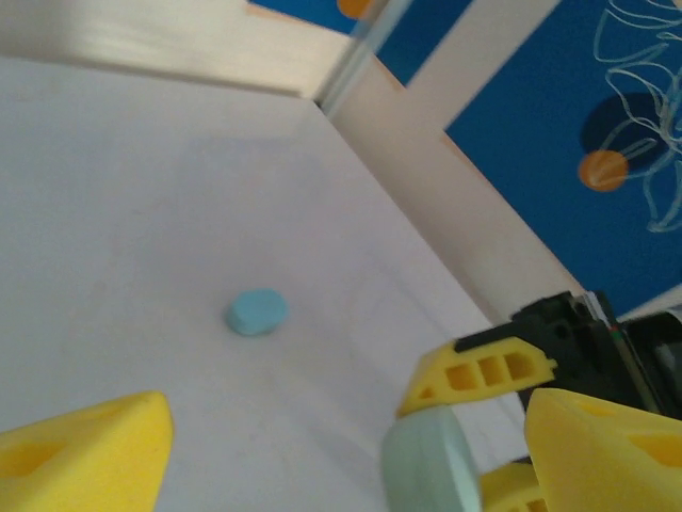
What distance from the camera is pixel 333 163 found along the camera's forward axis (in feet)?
2.335

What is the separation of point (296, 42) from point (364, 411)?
60.8 cm

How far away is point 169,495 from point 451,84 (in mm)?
710

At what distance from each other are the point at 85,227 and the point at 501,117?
618mm

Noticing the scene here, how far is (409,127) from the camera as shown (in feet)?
2.592

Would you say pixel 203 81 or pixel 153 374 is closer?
pixel 153 374

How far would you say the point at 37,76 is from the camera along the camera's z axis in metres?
0.456

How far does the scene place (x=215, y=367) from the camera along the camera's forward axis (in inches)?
14.40

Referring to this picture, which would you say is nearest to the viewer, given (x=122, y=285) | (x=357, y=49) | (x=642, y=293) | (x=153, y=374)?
(x=153, y=374)

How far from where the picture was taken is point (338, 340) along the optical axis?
1.534 feet

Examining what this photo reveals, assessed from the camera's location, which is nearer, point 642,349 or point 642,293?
point 642,349

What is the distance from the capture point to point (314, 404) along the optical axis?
1.310 feet

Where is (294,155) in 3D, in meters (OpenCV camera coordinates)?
(-0.074, -0.158, 0.660)

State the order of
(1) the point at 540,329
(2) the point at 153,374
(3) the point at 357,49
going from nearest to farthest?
(1) the point at 540,329
(2) the point at 153,374
(3) the point at 357,49

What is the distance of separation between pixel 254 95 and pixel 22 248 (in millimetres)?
467

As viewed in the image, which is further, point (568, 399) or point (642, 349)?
point (642, 349)

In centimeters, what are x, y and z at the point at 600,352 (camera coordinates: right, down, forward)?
(10.4, 3.9, 16.7)

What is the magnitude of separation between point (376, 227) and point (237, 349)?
341 mm

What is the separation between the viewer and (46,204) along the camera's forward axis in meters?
0.370

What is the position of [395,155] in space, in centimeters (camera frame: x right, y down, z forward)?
(10.6, -19.5, 81.8)

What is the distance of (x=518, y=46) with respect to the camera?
65.2 centimetres

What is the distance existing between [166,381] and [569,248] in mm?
608

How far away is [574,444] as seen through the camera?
7.3cm
